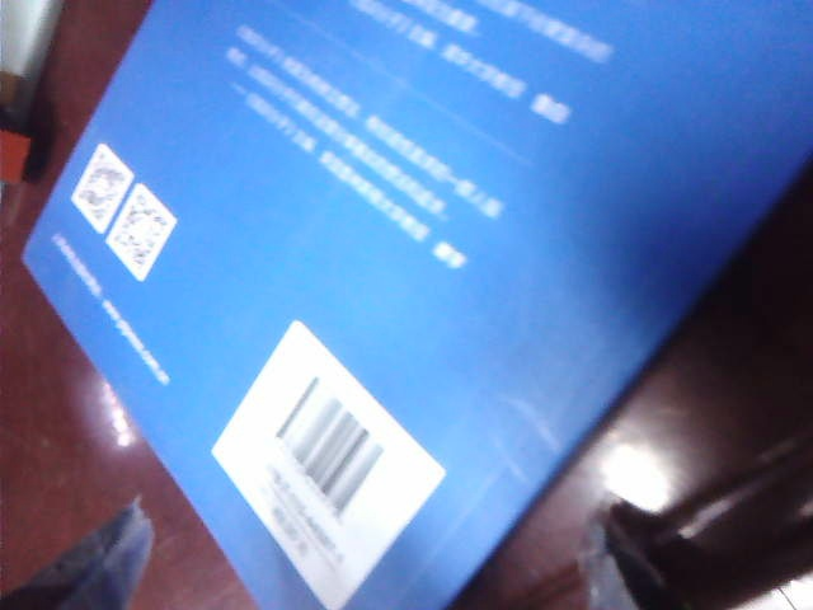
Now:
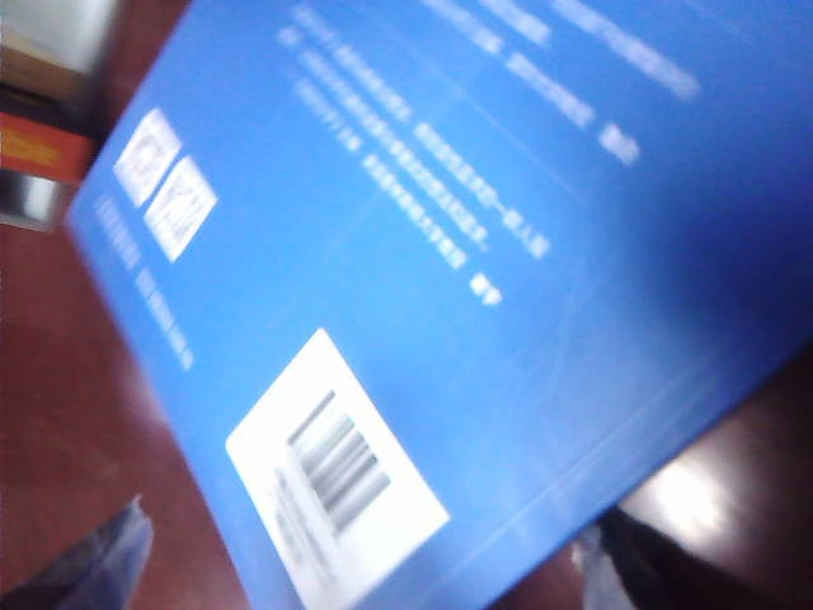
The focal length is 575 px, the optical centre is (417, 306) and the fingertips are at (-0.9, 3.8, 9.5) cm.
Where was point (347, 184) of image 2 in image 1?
[305, 183]
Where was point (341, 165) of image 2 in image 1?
[297, 166]
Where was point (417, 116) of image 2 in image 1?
[365, 111]
